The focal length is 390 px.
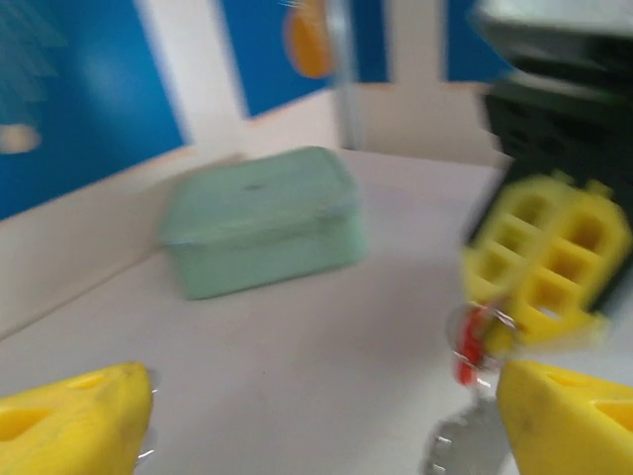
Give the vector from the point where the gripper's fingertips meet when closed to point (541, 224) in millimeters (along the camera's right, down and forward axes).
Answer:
(75, -39, 37)

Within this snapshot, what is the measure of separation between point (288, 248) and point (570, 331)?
368 millimetres

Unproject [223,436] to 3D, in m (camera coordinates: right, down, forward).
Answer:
(-0.079, 0.167, 0.323)

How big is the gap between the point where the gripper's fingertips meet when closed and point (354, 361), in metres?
0.287

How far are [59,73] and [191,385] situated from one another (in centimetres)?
43.8

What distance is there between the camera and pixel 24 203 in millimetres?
507

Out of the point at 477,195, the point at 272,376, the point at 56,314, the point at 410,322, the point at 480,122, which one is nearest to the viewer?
the point at 272,376

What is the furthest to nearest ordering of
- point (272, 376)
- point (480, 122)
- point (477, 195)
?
point (480, 122) → point (477, 195) → point (272, 376)

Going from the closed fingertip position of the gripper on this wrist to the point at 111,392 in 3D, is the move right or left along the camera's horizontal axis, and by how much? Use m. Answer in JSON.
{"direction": "left", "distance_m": 0.044}

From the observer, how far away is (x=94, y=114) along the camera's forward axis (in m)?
0.546

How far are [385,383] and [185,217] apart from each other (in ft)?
1.034

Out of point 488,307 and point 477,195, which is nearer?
point 488,307

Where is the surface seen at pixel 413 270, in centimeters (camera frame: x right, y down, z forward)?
(11.6, 4.0, 46.7)

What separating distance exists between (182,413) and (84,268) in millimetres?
343

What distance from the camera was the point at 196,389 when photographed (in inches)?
14.59

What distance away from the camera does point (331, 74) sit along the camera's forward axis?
875 millimetres

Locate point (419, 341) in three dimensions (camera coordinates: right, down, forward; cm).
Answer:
(9.9, 10.1, 37.3)

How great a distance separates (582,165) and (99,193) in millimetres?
609

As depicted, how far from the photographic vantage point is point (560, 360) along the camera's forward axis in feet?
1.075

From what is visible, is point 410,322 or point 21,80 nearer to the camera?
point 410,322

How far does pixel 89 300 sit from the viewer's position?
1.759 ft

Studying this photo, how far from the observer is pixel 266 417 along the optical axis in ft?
1.090

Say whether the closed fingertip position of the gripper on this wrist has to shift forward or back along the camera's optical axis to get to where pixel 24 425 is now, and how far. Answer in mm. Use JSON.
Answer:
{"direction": "back", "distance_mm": 20}

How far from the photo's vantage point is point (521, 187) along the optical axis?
13.6 cm

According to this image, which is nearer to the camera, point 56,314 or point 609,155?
point 609,155

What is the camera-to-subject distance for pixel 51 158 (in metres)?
0.519

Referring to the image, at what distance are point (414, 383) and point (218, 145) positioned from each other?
54.2 centimetres
